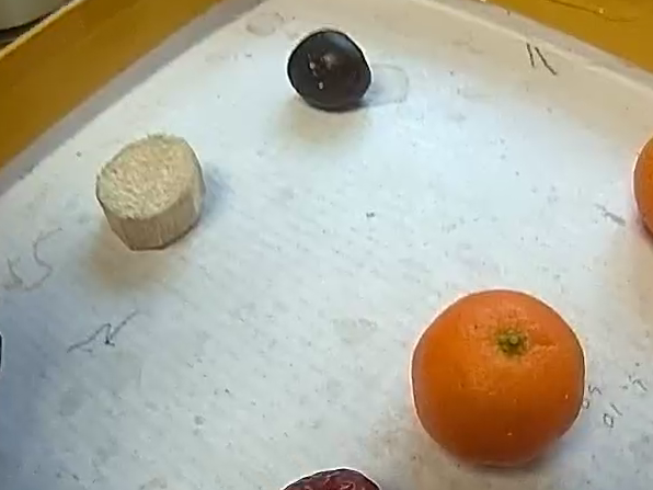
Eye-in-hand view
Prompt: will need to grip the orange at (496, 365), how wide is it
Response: Around 3.4 cm.

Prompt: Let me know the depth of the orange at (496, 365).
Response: Around 12.0 cm.

